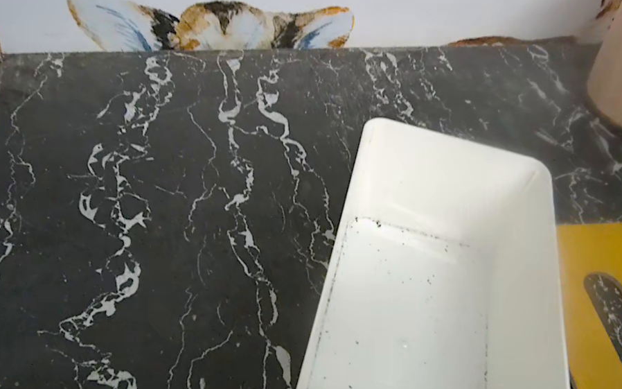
1. How far is the surface at (x=120, y=312) to the white box at (x=526, y=353)? Answer in a sentence.
My estimate is 0.260 meters.
2. How far is the surface at (x=519, y=217) to the surface at (x=247, y=58)? Answer in a sentence.
My estimate is 0.320 meters.
3. How far is the surface at (x=149, y=329) to the surface at (x=390, y=334)? Answer in a sentence.
My estimate is 0.164 meters.
4. How far is the surface at (x=206, y=93) to the surface at (x=409, y=295)? Answer in a sentence.
My estimate is 0.269 meters.
